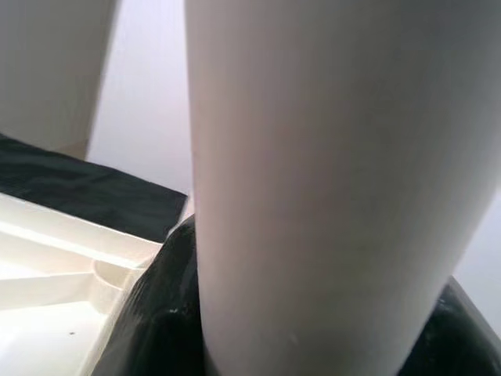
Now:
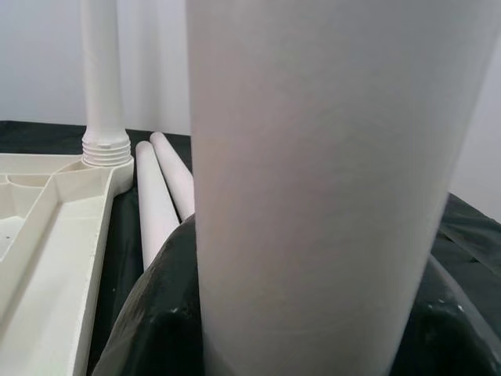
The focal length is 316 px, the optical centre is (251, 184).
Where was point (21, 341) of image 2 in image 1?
out of view
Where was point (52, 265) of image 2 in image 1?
out of view
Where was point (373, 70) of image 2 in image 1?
out of view
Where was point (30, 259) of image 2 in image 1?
out of view
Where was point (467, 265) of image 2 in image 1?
out of view
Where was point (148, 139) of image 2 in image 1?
hidden
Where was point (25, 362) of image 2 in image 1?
out of view
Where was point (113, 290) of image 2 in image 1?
out of view
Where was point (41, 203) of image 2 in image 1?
hidden
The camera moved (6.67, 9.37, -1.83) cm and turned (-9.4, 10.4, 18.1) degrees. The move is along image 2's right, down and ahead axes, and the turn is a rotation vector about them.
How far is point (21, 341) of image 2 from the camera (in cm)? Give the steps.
Match in image 1: out of view, so can't triangulate
Estimated depth ≈ 18.0 cm
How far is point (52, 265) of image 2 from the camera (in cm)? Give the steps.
Match in image 1: out of view, so can't triangulate
Estimated depth ≈ 24.2 cm
